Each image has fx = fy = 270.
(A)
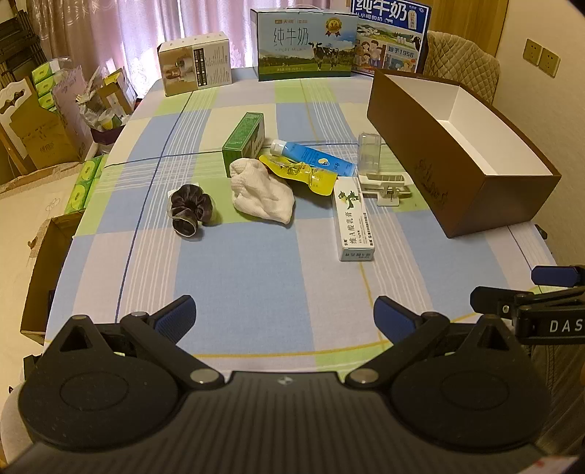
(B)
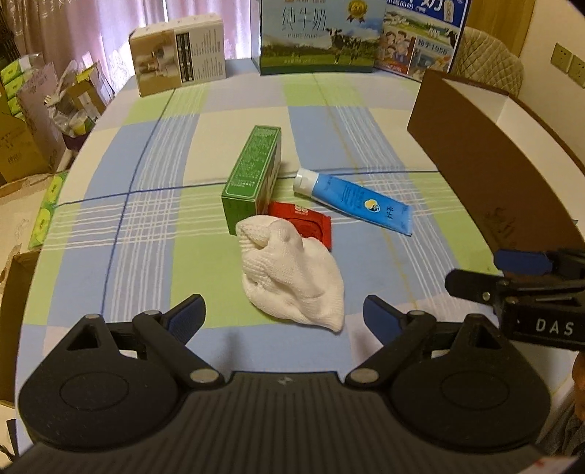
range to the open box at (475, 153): 26.0 cm
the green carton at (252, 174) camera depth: 23.4 cm
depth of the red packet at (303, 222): 24.6 cm
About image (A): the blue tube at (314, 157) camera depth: 42.1 cm
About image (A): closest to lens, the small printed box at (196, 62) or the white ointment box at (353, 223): The white ointment box
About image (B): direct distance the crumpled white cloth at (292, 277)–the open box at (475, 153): 26.6 cm
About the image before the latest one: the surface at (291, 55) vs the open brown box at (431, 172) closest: The open brown box at (431, 172)
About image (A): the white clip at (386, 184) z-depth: 35.4 cm
